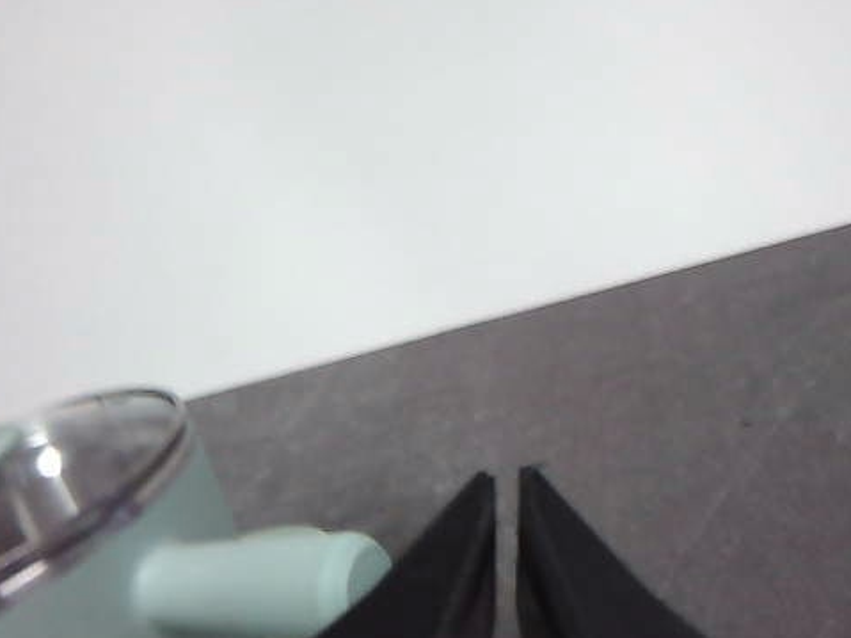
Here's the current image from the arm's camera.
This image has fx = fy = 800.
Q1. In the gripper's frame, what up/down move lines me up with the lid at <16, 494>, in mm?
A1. It's 103 millimeters down in the gripper's frame.

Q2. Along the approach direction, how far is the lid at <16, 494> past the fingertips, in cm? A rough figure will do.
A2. 15 centimeters or so.

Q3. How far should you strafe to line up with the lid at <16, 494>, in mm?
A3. From here, 182 millimeters to the left.

